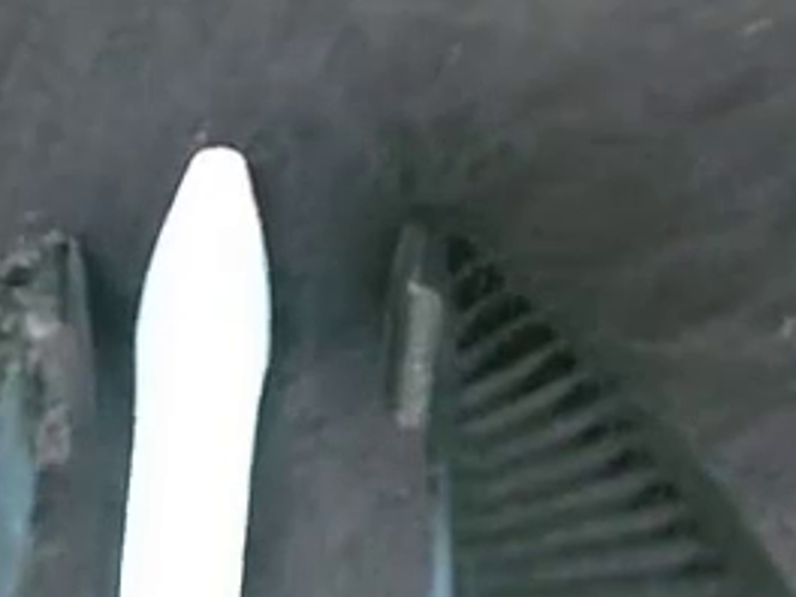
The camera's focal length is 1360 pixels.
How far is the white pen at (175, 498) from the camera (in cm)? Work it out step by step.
Real size ≈ 1.1 cm
Endpoints: (127, 496), (247, 503)
Size in pixels = √((247 − 127)² + (503 − 496)²) = 120 px
Depth = focal length × real size / size in pixels = 1360 × 1.1 / 120 = 12.5 cm
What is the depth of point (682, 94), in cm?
11.2
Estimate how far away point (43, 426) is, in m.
0.116
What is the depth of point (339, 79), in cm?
11.3
